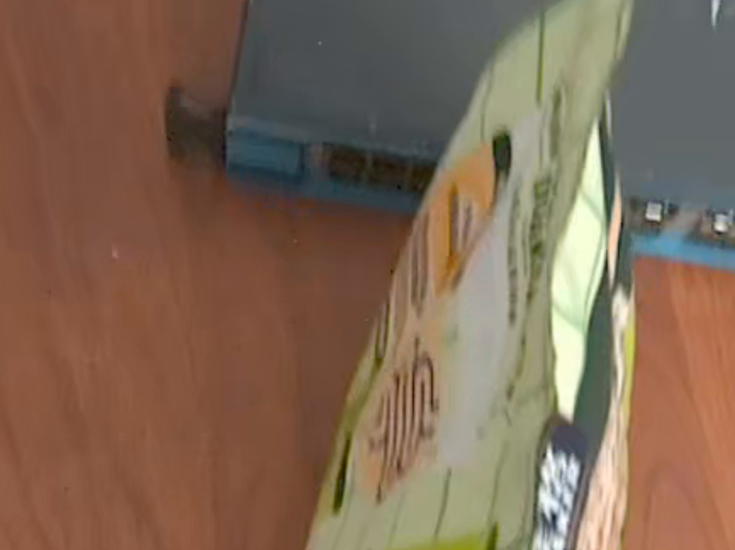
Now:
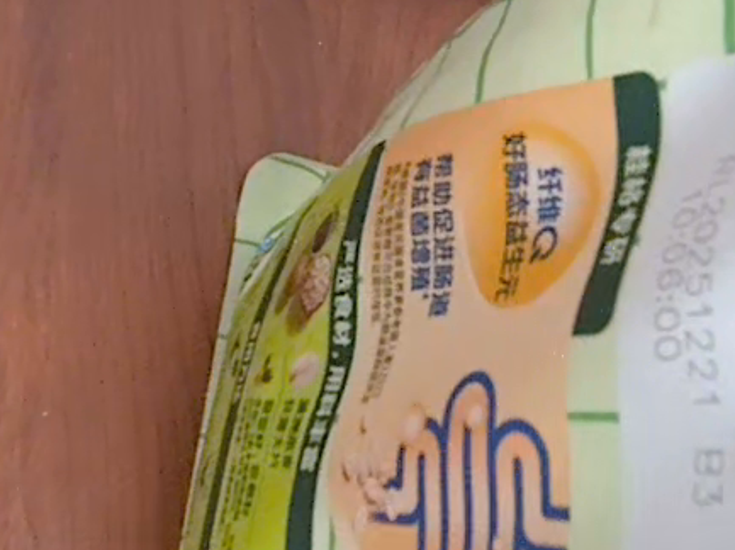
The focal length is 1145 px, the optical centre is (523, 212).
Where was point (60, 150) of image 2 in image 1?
hidden
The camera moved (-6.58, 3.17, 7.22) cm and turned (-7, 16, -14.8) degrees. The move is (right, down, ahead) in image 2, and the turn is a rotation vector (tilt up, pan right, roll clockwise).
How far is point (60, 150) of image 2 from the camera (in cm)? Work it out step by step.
Same point in image 1: hidden, so can't triangulate
Estimated depth ≈ 26.8 cm
